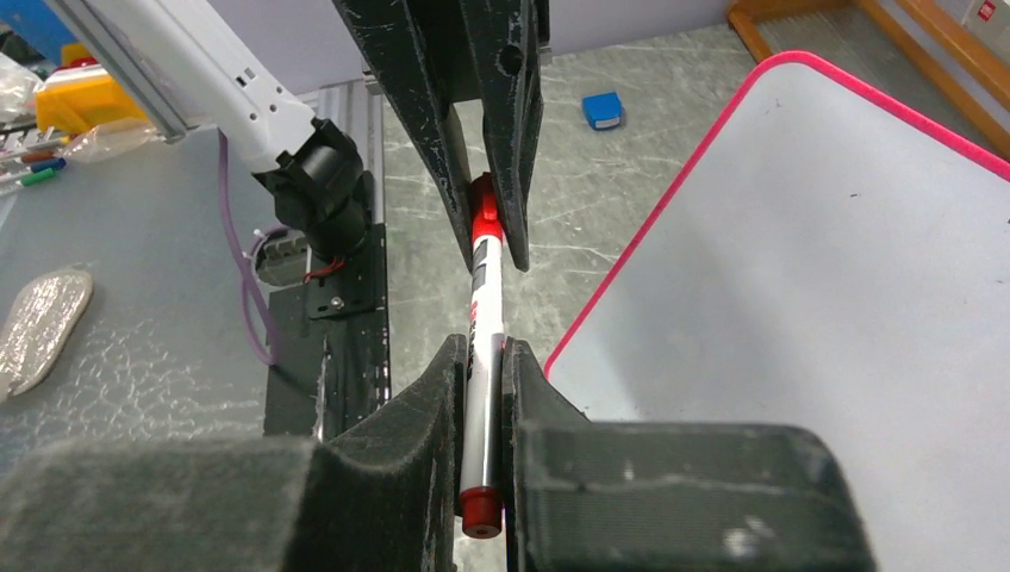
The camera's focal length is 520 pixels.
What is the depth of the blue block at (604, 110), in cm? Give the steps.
True size ~ 4.6 cm
Opposite edges: (585, 115), (622, 107)
Size in the image = sqrt((622 - 585)**2 + (115 - 107)**2) = 38 px
Distance from the camera = focal length * true size / size in the image = 520 * 4.6 / 38 = 62.9 cm
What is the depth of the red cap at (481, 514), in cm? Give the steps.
True size ~ 1.0 cm
Opposite edges: (481, 487), (481, 539)
Size in the image = 539 - 487 = 52 px
Distance from the camera = focal length * true size / size in the image = 520 * 1.0 / 52 = 10.0 cm
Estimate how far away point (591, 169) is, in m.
0.605
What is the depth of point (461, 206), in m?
0.187
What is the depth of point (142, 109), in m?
0.680
